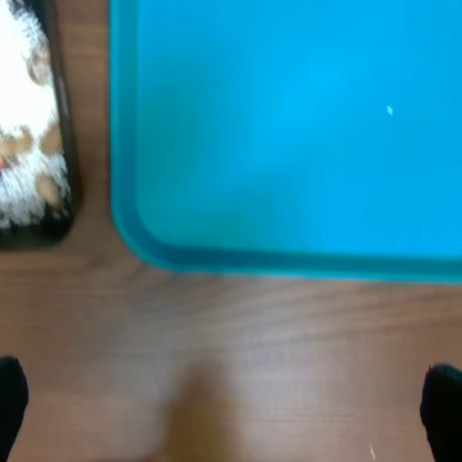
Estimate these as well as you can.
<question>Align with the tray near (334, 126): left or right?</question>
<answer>right</answer>
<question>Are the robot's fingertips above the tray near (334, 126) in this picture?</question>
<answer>no</answer>
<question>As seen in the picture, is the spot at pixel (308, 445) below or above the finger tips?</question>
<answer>below</answer>
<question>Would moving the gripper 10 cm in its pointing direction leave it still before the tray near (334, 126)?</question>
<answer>yes</answer>
